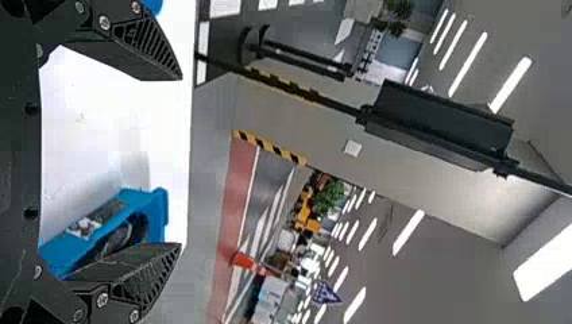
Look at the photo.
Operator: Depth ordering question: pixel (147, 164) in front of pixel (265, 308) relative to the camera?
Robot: Yes
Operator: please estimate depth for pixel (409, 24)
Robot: 10.37 m
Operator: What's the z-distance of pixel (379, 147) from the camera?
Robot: 2.49 m
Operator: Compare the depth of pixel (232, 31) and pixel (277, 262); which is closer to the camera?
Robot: Pixel (232, 31)
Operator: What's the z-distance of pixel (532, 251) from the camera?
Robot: 2.22 m
